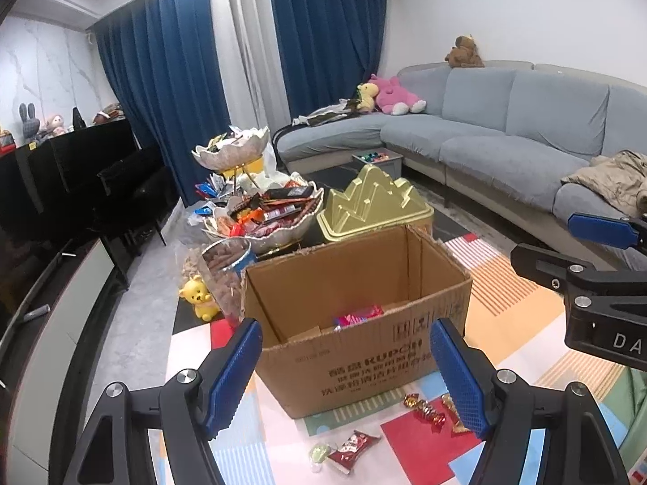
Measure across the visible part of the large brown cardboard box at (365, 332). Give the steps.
True size ~ 19.8 cm
Edges: (341, 242), (381, 392)
Size in pixels = sqrt((381 - 341)**2 + (392 - 242)**2) = 155 px
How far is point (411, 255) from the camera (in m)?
0.39
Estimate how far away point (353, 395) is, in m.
0.29
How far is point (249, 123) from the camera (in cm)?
226.0
